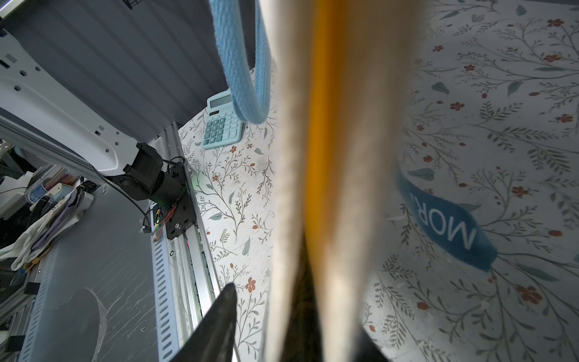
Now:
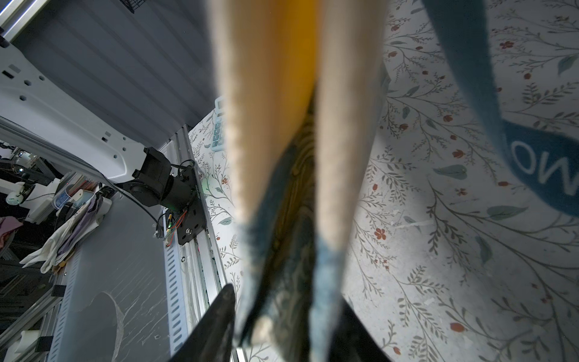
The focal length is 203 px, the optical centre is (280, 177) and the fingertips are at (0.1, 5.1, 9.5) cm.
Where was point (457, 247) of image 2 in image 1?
[425, 238]
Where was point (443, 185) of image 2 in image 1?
[415, 186]
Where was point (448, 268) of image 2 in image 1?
[416, 256]
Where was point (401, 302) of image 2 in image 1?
[377, 287]
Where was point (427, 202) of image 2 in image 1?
[401, 200]
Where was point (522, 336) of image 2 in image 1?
[473, 310]
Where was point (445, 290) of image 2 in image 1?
[414, 274]
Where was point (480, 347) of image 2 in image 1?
[440, 321]
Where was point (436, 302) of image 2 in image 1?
[406, 285]
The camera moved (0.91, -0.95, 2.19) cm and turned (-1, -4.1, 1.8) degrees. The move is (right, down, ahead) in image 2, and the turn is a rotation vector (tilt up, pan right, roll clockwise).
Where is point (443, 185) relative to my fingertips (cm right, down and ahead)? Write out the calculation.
In image 1: (415, 186)
Lens distortion: small
Without the rotation = (415, 186) rotated by (1, 4.1, -1.8) degrees = (437, 178)
Parallax in y = 178 − 185 = -7 px, too small to triangulate
Estimated depth ≈ 25.1 cm
Right of the camera = (x − centre x) × depth ÷ focal length = (443 − 280) × 25.1 ÷ 203 = 20.2 cm
Down from the camera = (y − centre y) × depth ÷ focal length = (185 − 177) × 25.1 ÷ 203 = 1.0 cm
From the fingertips = (right, down, depth) − fingertips = (20.2, 1.0, 25.1) − (0.1, 5.1, 9.5) = (20.1, -4.1, 15.6) cm
Between the fingers? no
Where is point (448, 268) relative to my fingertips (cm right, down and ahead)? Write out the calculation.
In image 1: (416, 256)
Lens distortion: small
Without the rotation = (416, 256) rotated by (1, 4.1, -1.8) degrees = (440, 251)
Parallax in y = 251 − 268 = -17 px
Pixels from centre = 251 − 177 = 74 px
Depth = (focal length × move down − pixels from centre × move ahead) ÷ parallax = (203 × (-0.95) − 74 × 2.19) ÷ (-17) = (-192.85 − 162.06) ÷ (-17) = -354.91 ÷ (-17) = 20.9 cm
Right of the camera ≈ 17.3 cm
Down from the camera ≈ 8.7 cm
From the fingertips = (right, down, depth) − fingertips = (17.3, 8.7, 20.9) − (0.1, 5.1, 9.5) = (17.2, 3.6, 11.4) cm
Between the fingers? no
